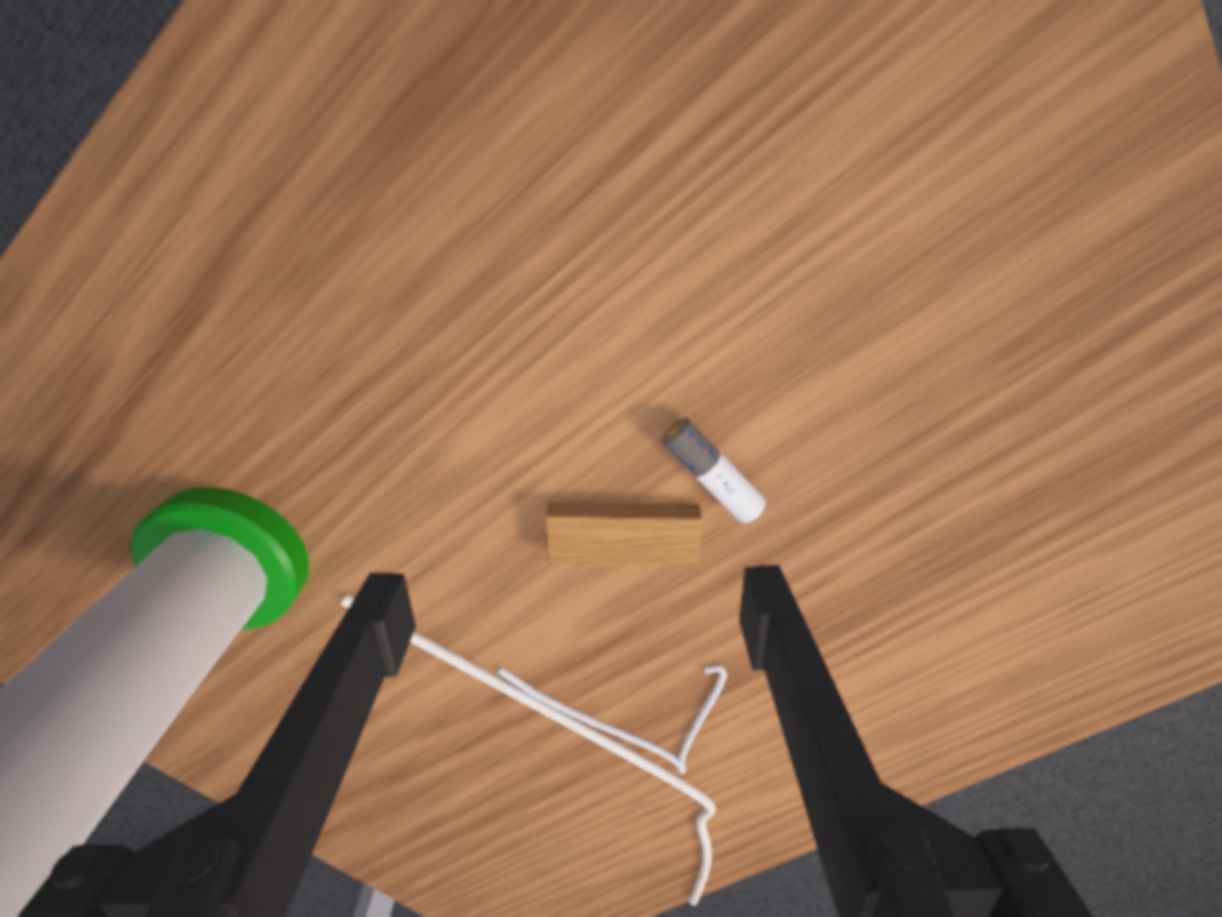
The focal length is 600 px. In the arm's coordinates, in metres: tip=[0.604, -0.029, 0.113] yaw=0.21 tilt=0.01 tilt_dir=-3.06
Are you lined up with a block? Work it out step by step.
Block: at (623, 533)
Where the gripper would land: (597, 343)
Offset right in the image ~ 0.011 m
Offset up in the image ~ -0.102 m
Image right, in the arm's axes = (cos(yaw), sin(yaw)) = (cos(0.21), sin(0.21)) = (0.978, 0.208)
Image up, in the arm's axes = (-sin(yaw), cos(yaw)) = (-0.208, 0.978)
Move = offset right * image right + offset up * image up = 0.011 * (0.978, 0.208) + (-0.102) * (-0.208, 0.978) = (0.032, -0.097) m
Goal = tip + move = (0.604, -0.029) + (0.032, -0.097) = (0.636, -0.126) m
Distance to move = sqrt(0.032**2 + (-0.097)**2) = 0.102 m
Lined up (within 0.02 m)? 0.102 >= 0.02, so no
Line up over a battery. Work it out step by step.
Battery: at (713, 470)
Where the gripper would land: (597, 343)
Offset right in the image ~ 0.057 m
Offset up in the image ~ -0.062 m
Image right, in the arm's axes = (cos(yaw), sin(yaw)) = (cos(0.21), sin(0.21)) = (0.978, 0.208)
Image up, in the arm's axes = (-sin(yaw), cos(yaw)) = (-0.208, 0.978)
Move = offset right * image right + offset up * image up = 0.057 * (0.978, 0.208) + (-0.062) * (-0.208, 0.978) = (0.069, -0.049) m
Goal = tip + move = (0.604, -0.029) + (0.069, -0.049) = (0.673, -0.078) m
Distance to move = sqrt(0.069**2 + (-0.049)**2) = 0.085 m
Lined up before the move (within 0.02 m)? 0.085 >= 0.02, so no
